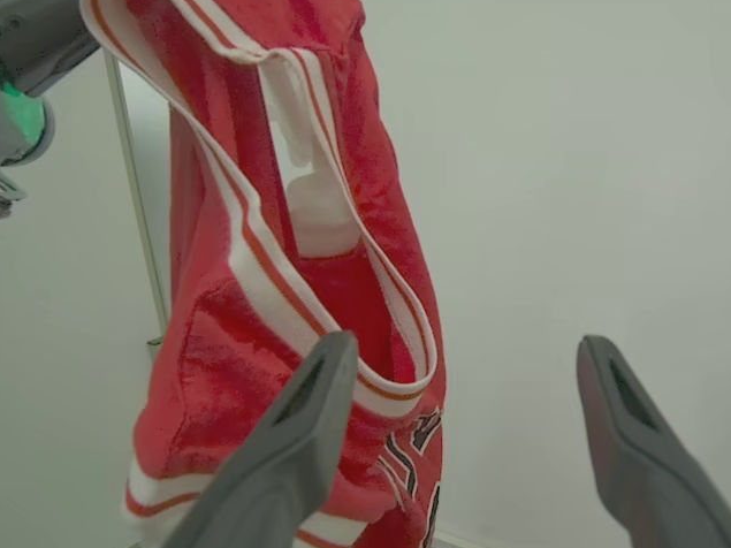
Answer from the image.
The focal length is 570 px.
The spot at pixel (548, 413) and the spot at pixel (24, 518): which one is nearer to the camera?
The spot at pixel (548, 413)

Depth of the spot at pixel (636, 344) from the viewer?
0.548 m

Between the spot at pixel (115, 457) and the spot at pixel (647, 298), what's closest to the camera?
The spot at pixel (647, 298)

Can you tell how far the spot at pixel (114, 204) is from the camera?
0.863 m

